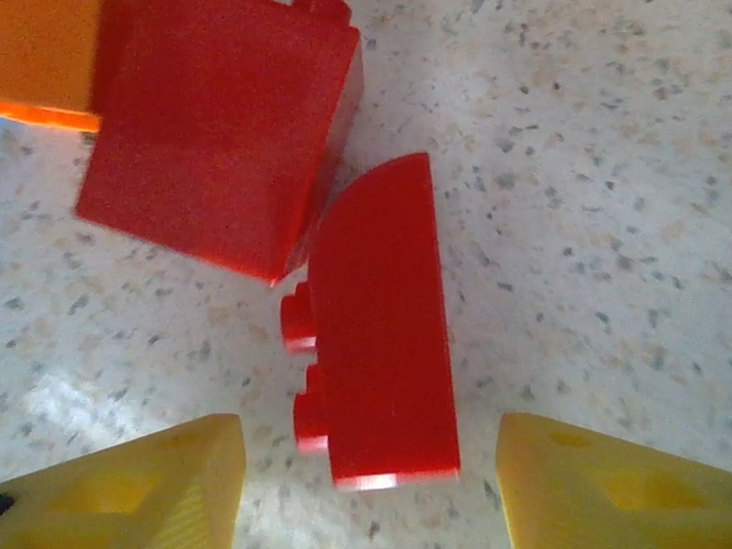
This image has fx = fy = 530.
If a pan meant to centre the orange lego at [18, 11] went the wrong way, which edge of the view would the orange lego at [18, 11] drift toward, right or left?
left

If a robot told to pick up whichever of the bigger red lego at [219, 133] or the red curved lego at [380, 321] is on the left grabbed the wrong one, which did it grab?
the red curved lego

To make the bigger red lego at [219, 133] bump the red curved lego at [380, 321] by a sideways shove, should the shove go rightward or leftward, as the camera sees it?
rightward

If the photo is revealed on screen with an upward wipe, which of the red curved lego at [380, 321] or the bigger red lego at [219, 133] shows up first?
the red curved lego

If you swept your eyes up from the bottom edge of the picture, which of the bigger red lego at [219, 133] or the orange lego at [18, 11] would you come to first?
the bigger red lego

